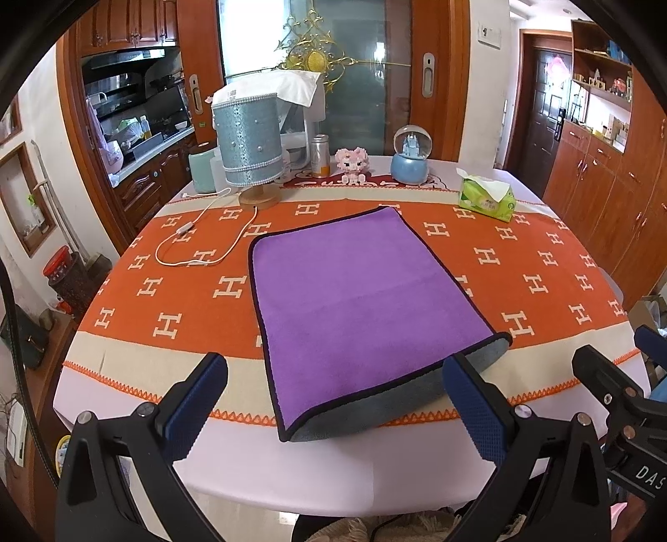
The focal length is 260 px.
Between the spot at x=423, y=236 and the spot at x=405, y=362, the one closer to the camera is the spot at x=405, y=362.
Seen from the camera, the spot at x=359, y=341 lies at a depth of 29.9 cm.
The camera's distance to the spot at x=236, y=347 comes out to 30.1 cm.
